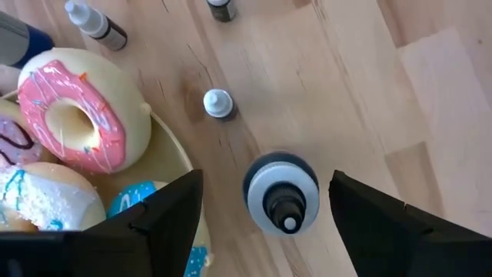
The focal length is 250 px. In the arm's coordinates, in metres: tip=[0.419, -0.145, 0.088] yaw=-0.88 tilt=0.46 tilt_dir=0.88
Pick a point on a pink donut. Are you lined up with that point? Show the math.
Pink donut: pixel (51, 85)
Going straight down, the gripper lands at: (270, 183)
Offset right in the picture ≈ -0.121 m
Offset up in the picture ≈ 0.052 m
Picture right, in the arm's axes = (cos(yaw), sin(yaw)) = (cos(-0.88), sin(-0.88)) = (0.637, -0.771)
Picture up, in the arm's axes = (-sin(yaw), cos(yaw)) = (0.771, 0.637)
Move = offset right · picture right + offset up · picture up = -0.121 · (0.637, -0.771) + 0.052 · (0.771, 0.637) = (-0.037, 0.126) m
Target = tip + move = (0.419, -0.145) + (-0.037, 0.126) = (0.382, -0.019) m
Length of the move = √((-0.037)² + 0.126²) = 0.131 m
Lined up (within 0.02 m)? 0.131 ≥ 0.02, so no
